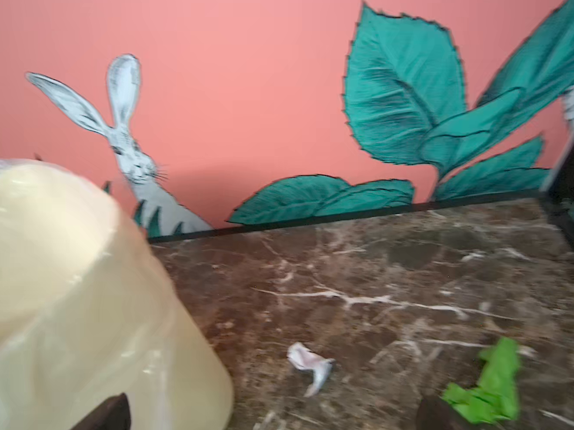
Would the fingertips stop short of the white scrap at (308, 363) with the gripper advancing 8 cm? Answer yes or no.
Yes
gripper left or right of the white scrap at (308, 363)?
left
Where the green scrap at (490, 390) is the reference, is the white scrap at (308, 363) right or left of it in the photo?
left
